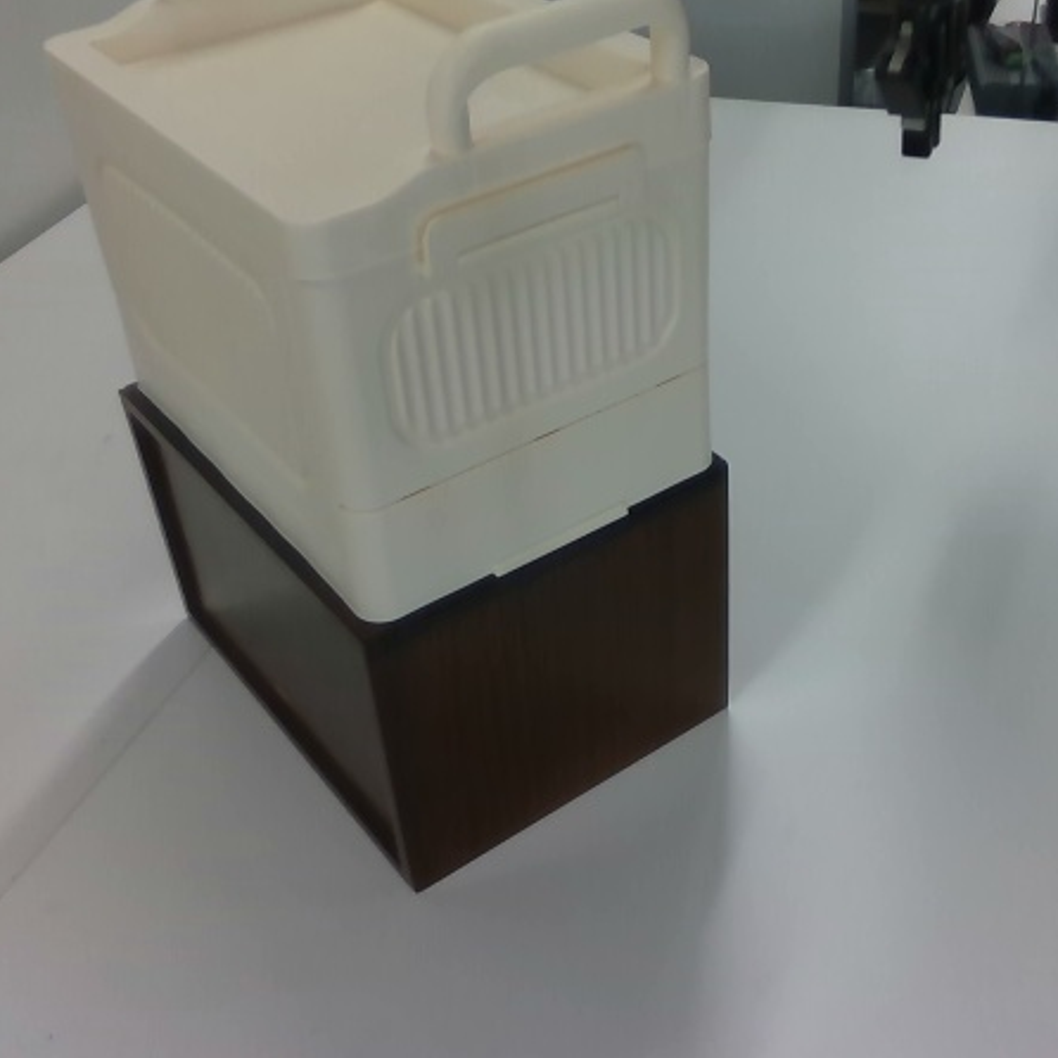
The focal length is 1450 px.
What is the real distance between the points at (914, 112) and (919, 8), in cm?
7.4
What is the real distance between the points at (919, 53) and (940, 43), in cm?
1.8
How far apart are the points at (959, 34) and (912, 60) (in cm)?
7.3
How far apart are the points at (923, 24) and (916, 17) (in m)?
0.008
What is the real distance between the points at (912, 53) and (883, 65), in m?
0.032
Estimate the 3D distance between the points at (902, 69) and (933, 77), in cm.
4.9
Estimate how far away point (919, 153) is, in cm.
106.2
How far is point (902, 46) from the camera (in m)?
0.987
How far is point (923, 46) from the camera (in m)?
0.992
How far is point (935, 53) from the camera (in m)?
1.006
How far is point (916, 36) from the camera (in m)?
0.982
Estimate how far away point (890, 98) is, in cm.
101.1
